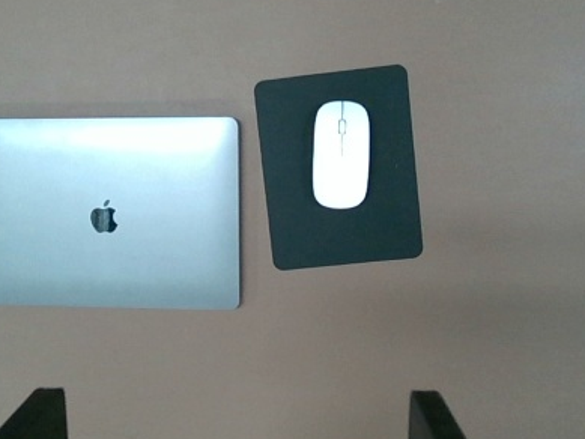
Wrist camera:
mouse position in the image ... 340,154
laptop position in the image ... 107,215
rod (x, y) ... not in view
